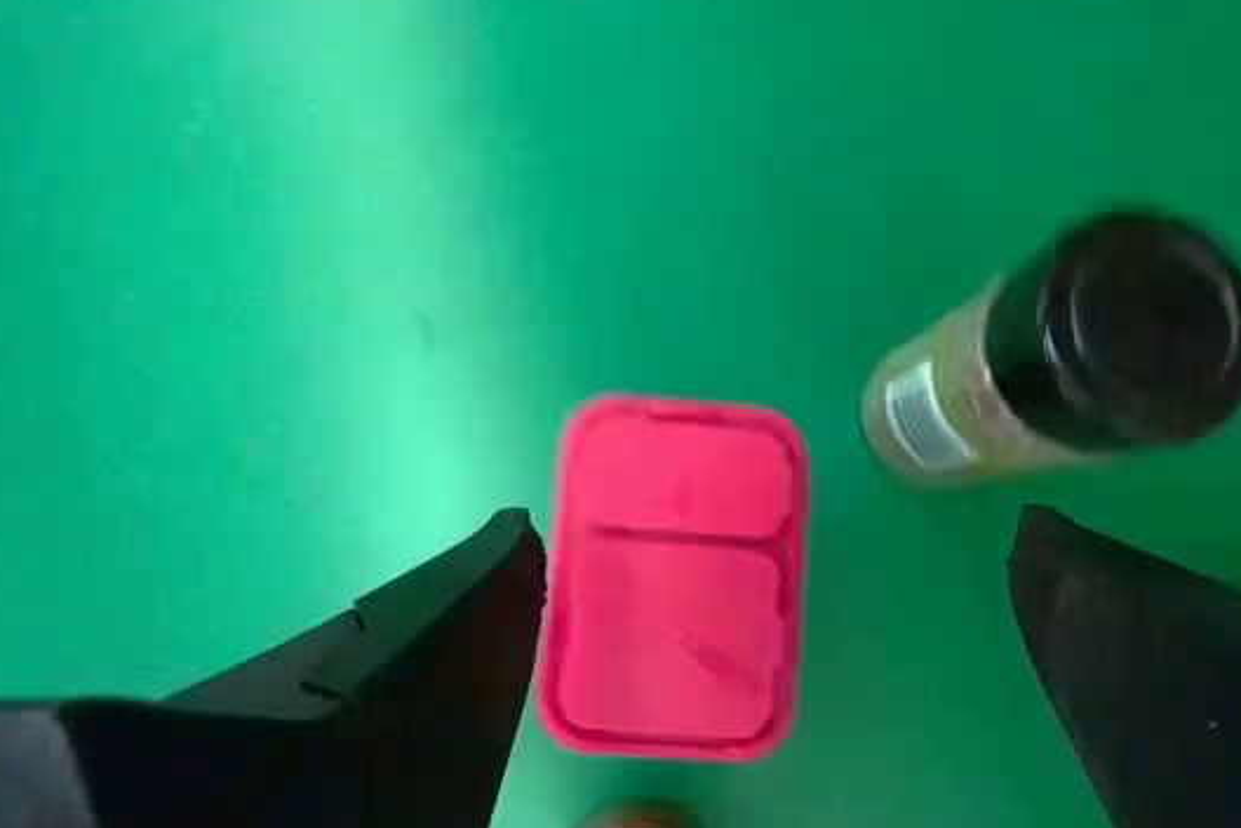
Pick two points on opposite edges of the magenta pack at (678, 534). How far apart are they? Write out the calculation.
True size ~ 6.4 cm
Edge pixels: (661, 755), (689, 401)
Size in the image = sqrt((689 - 661)**2 + (755 - 401)**2) = 355 px
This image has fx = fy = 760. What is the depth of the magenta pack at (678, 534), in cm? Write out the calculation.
Depth = focal length * true size / size in the image = 760 * 6.4 / 355 = 13.7 cm
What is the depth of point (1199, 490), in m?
0.245
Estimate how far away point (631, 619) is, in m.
0.137
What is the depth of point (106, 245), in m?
0.224
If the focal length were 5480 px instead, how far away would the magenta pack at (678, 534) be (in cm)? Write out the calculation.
Depth = focal length * true size / size in the image = 5480 * 6.4 / 355 = 98.8 cm
